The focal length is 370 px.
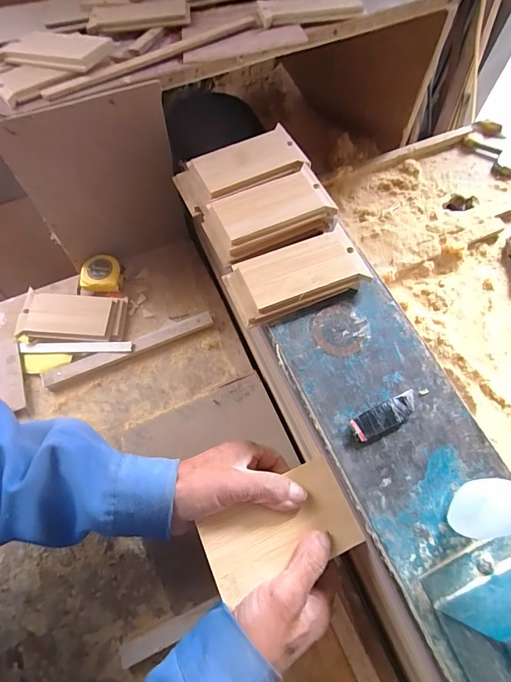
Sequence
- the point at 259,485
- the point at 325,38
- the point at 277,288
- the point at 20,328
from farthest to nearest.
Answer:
1. the point at 20,328
2. the point at 325,38
3. the point at 277,288
4. the point at 259,485

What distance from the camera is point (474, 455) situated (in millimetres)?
313

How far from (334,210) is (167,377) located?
11.57 inches

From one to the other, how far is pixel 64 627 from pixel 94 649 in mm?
39

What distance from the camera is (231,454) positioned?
0.352 m

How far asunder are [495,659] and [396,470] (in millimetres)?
124

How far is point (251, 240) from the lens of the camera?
381mm

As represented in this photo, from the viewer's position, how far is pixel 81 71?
1.298 feet

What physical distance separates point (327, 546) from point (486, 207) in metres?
0.564

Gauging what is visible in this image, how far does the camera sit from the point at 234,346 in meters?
0.519

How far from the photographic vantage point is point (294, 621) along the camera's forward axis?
10.85 inches

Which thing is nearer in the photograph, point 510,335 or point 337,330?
point 337,330

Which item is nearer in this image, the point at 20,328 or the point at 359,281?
the point at 359,281

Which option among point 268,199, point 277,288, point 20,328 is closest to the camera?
point 277,288

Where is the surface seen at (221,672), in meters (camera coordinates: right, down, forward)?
(-0.023, 0.225, 0.254)

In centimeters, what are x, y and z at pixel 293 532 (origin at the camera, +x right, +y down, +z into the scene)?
(3.2, 16.3, 32.0)

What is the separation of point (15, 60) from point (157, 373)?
388 millimetres

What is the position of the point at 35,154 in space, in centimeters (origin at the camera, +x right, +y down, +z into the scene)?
(-23.5, -19.9, 40.1)

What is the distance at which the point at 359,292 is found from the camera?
0.380m

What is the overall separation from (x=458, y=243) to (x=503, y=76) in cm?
143.2

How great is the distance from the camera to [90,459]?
317 mm

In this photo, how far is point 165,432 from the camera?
1.489ft

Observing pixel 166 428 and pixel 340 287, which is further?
pixel 166 428
